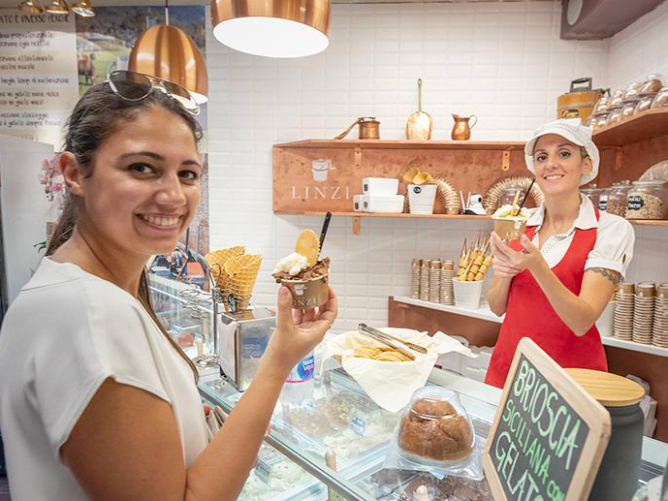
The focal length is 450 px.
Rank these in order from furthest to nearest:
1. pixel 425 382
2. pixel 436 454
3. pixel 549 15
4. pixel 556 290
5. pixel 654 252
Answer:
pixel 549 15 > pixel 654 252 > pixel 556 290 > pixel 425 382 > pixel 436 454

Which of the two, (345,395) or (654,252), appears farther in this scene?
(654,252)

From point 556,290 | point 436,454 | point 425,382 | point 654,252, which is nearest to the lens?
point 436,454

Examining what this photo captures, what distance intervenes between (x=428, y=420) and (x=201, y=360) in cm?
124

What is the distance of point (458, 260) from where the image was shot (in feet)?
14.3

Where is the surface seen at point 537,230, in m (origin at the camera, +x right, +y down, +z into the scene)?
(1.09, -0.11, 2.32)

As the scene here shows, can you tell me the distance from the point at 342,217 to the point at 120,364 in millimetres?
3762

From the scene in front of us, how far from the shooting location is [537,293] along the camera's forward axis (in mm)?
2156

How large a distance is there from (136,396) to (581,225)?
2.05 meters

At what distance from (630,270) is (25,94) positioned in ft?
19.4

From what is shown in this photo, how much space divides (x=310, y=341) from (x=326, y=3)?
1.23m

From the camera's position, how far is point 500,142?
3.84 meters

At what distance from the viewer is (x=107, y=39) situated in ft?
15.1

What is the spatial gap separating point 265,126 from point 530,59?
2622 mm

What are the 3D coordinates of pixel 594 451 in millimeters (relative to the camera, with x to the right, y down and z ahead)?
(356, 274, 586)

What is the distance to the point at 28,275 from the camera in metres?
3.88

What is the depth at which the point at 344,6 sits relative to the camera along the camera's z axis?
168 inches

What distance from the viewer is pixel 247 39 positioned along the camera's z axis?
188cm

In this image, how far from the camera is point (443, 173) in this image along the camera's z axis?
13.6 feet

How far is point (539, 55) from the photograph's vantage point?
13.2ft

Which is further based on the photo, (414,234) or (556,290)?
(414,234)

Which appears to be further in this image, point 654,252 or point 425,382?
point 654,252

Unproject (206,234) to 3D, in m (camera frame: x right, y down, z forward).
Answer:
(-1.31, -0.16, 4.71)
